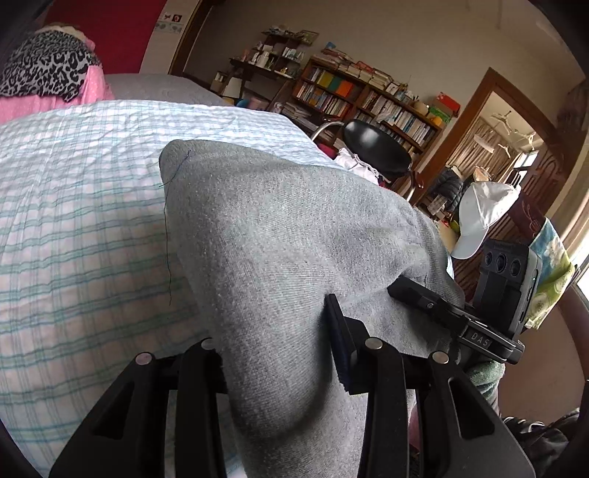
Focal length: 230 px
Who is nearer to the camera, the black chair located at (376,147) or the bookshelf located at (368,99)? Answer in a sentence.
The black chair located at (376,147) and the bookshelf located at (368,99) differ in depth, and the closer of them is the black chair.
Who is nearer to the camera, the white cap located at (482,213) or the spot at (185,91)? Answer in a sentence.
The white cap located at (482,213) and the spot at (185,91) differ in depth, and the closer of them is the white cap located at (482,213).
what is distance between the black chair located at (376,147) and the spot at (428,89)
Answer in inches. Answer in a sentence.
The 3D distance between the black chair located at (376,147) and the spot at (428,89) comes to 47.6 in.
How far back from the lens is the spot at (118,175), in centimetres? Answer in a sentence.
The camera is separated from the spot at (118,175) by 27.2 cm.
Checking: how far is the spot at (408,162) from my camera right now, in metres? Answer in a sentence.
Measured from the camera, the spot at (408,162) is 1.115 m away.
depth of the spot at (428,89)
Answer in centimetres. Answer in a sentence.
The distance between the lens and the spot at (428,89) is 144.5 cm.
